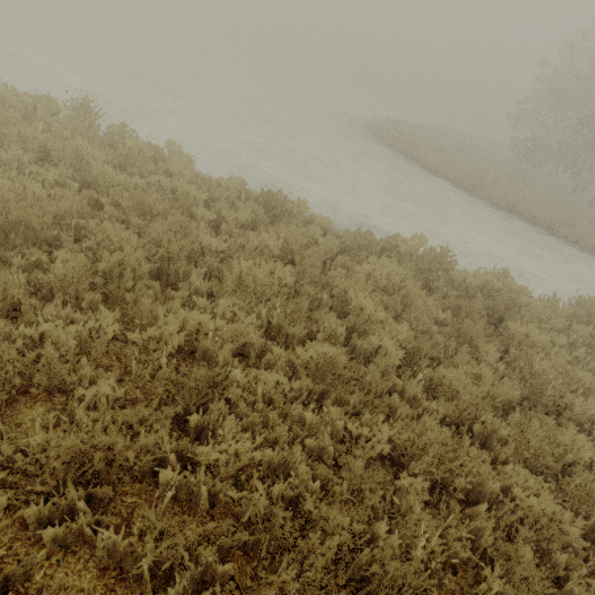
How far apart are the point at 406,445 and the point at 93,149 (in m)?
7.76

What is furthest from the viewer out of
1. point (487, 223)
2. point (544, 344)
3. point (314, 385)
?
point (487, 223)

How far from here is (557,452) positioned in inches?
206

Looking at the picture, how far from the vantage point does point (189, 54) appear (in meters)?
29.0

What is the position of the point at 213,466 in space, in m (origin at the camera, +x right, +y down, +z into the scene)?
(-0.77, 1.54, 3.83)

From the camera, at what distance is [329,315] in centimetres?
584

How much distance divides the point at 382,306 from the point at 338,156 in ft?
39.5

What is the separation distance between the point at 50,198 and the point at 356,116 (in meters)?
27.4

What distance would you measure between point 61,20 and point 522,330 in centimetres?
2727

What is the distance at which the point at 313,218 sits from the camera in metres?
9.24

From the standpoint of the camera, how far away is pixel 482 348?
6.58 meters

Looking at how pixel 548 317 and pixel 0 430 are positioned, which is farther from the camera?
pixel 548 317

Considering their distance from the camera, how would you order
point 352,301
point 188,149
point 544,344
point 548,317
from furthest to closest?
point 188,149
point 548,317
point 544,344
point 352,301

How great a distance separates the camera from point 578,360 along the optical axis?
26.3 feet

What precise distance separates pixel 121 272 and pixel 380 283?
4076mm

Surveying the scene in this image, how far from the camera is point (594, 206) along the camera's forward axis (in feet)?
91.4

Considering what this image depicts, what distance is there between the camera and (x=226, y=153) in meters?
13.0

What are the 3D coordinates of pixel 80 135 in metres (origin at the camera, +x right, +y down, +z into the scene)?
(-4.40, -3.28, 8.58)

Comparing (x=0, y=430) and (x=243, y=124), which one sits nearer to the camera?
(x=0, y=430)

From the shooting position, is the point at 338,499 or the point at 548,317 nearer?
the point at 338,499

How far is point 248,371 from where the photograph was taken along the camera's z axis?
486 centimetres
